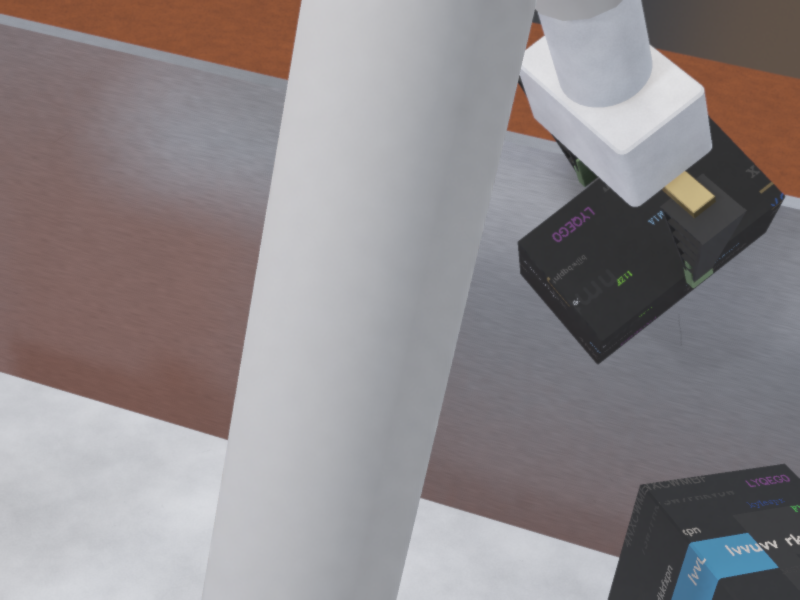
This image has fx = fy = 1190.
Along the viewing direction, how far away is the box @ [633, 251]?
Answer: 27.2 inches
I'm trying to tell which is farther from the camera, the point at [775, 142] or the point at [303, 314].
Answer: the point at [775, 142]
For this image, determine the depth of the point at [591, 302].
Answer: 27.1 inches
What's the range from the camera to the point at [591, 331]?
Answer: 27.0 inches
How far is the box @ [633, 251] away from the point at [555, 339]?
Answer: 7.2 inches
